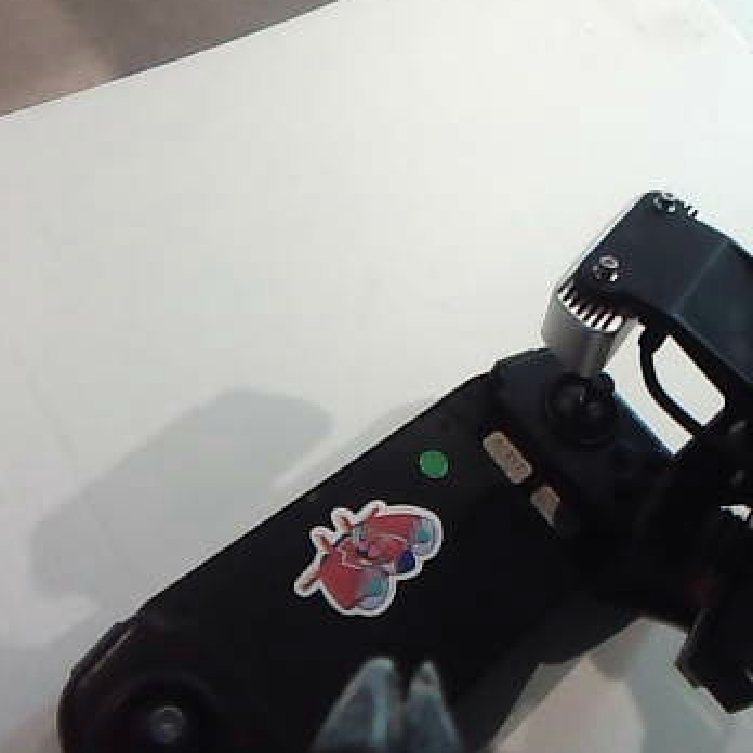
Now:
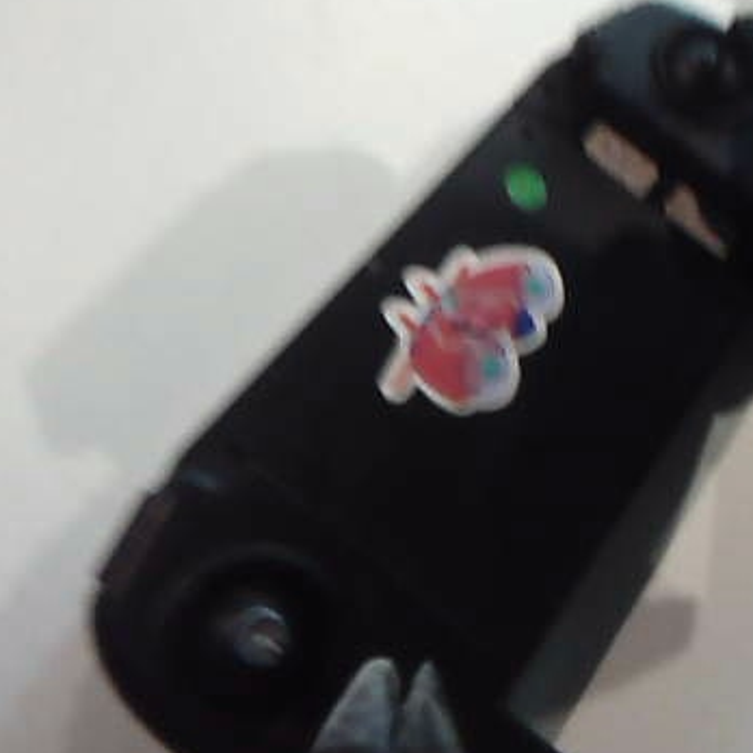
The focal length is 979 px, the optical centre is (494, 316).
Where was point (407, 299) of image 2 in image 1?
[329, 526]
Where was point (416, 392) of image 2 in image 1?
[318, 593]
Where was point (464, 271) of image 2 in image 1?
[373, 513]
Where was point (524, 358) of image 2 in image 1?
[401, 582]
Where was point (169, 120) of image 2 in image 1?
[202, 370]
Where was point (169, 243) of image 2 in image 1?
[178, 454]
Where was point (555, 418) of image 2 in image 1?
[412, 632]
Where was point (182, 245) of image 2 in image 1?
[187, 457]
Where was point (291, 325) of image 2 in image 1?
[246, 529]
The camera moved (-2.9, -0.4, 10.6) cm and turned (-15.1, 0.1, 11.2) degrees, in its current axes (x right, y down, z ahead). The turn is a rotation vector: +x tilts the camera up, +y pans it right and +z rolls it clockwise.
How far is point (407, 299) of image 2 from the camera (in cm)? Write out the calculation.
Match in image 1: (329, 526)
Lens distortion: small
Corrected for the turn = (329, 526) rotated by (15.1, -0.1, -11.2) degrees = (349, 294)
Disparity in x = 349 - 407 = -58 px
Pixels from centre = 349 - 494 = -145 px
Depth = (focal length * move right - pixels from centre * move ahead) / disparity = (979 * (-2.9) - (-145) * 10.6) / (-58) = (-2839.1 - (-1537)) / (-58) = -1302.1 / (-58) = 22.4 cm
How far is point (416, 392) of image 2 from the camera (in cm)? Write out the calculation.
Match in image 1: (318, 593)
Lens distortion: small
Corrected for the turn = (318, 593) rotated by (15.1, -0.1, -11.2) degrees = (354, 357)
Disparity in x = 354 - 416 = -62 px
Pixels from centre = 354 - 494 = -140 px
Depth = (focal length * move right - pixels from centre * move ahead) / disparity = (979 * (-2.9) - (-140) * 10.6) / (-62) = (-2839.1 - (-1484)) / (-62) = -1355.1 / (-62) = 21.9 cm
